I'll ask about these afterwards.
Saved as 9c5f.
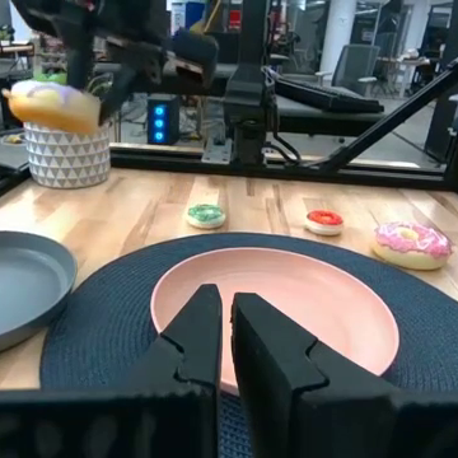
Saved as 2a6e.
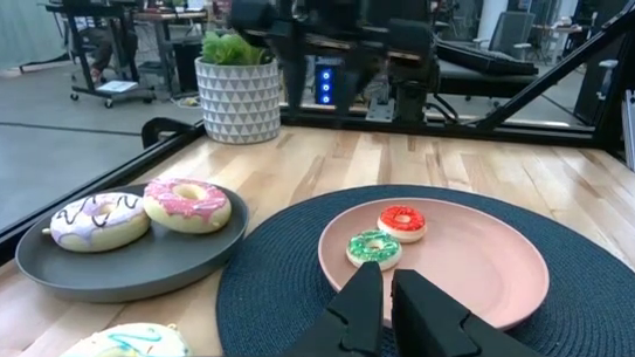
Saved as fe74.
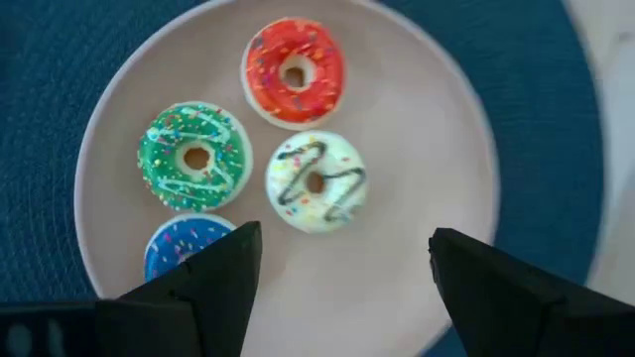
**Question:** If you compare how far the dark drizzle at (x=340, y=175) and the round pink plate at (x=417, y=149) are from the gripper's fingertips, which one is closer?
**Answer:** the dark drizzle

